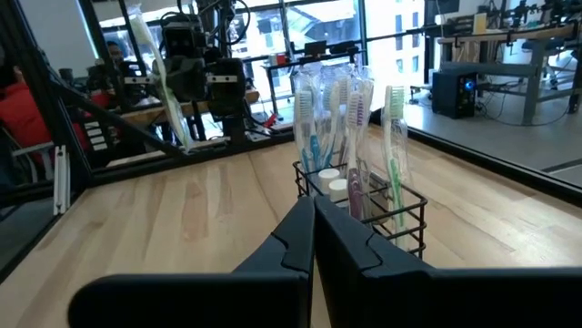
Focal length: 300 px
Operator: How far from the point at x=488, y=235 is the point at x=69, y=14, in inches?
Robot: about 153.9 inches
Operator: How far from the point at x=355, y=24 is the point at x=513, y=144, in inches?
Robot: about 116.2 inches
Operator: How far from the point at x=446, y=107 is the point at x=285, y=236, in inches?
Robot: about 136.6 inches
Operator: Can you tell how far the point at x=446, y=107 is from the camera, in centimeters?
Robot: about 307.3 centimeters
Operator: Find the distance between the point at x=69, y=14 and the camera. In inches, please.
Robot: about 116.4 inches
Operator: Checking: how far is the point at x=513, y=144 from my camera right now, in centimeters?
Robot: about 232.2 centimeters
